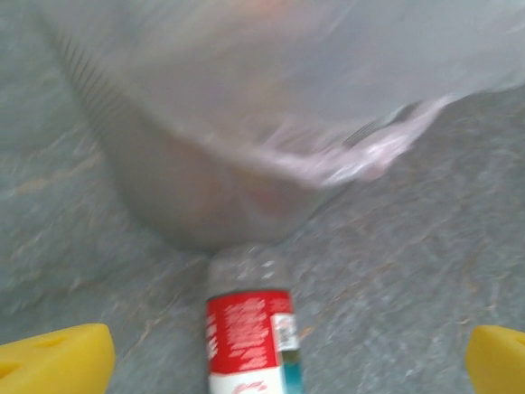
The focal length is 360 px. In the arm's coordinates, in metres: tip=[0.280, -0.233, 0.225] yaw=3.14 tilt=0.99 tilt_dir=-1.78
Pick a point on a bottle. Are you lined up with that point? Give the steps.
Bottle: pixel (256, 383)
Spot straight below the gripper: (222, 380)
Gap right in the picture ~ 0.021 m
Gap up in the picture ~ -0.002 m
Picture right, in the arm's axes = (cos(yaw), sin(yaw)) = (cos(3.14), sin(3.14)) = (-1.000, 0.002)
Picture up, in the arm's axes = (-sin(yaw), cos(yaw)) = (-0.002, -1.000)
Move = gap right * picture right + gap up * picture up = 0.021 * (-1.000, 0.002) + (-0.002) * (-0.002, -1.000) = (-0.021, 0.002) m
Goal = tip + move = (0.280, -0.233) + (-0.021, 0.002) = (0.259, -0.231) m
Distance to move = sqrt((-0.021)**2 + 0.002**2) = 0.021 m
Lined up (within 0.02 m)? 0.021 >= 0.02, so no
